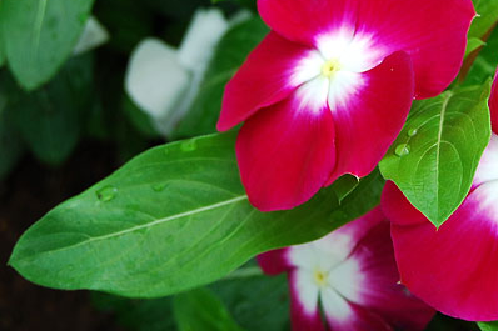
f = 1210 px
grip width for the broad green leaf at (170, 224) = 0.024 meters.
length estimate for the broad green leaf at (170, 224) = 0.062 meters.
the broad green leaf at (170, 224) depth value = 0.204 meters.
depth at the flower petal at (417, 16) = 0.186 meters.
